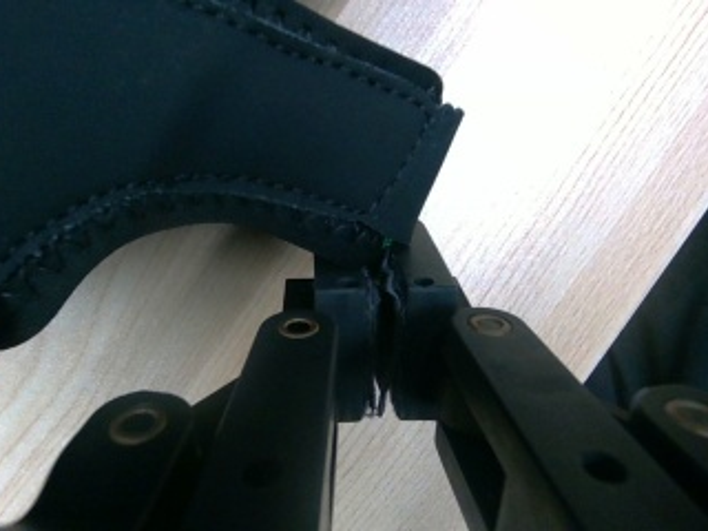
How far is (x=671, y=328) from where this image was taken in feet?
0.67

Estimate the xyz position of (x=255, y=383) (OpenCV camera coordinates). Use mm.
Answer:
(-13, 16, 65)

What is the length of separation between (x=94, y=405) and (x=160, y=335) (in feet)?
0.07

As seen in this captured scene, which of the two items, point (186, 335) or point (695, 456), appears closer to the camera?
point (695, 456)

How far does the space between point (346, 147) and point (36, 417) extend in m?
0.09

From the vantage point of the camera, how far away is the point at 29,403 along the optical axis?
105mm

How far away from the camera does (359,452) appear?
0.13 m

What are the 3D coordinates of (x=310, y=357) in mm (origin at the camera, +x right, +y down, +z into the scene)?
(-6, 14, 71)

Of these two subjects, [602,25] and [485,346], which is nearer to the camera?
[485,346]

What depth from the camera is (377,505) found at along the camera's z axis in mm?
131

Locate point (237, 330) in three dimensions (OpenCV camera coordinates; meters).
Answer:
(-0.028, 0.016, 0.114)

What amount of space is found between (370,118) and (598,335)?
3.79 inches

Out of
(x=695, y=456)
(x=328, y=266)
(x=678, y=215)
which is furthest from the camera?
(x=678, y=215)

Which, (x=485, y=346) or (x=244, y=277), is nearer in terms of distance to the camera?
(x=485, y=346)

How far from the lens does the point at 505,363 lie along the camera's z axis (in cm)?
6.9

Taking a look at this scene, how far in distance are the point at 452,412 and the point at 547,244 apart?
0.07 m

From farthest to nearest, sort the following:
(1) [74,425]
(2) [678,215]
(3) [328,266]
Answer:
(2) [678,215] → (1) [74,425] → (3) [328,266]

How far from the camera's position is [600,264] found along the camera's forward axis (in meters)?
0.13

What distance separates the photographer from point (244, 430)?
0.186ft

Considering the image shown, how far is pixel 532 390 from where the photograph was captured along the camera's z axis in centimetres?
6.4

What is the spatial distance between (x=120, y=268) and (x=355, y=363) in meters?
0.06

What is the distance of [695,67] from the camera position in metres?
0.13

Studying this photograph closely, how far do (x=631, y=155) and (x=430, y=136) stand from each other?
7.3cm
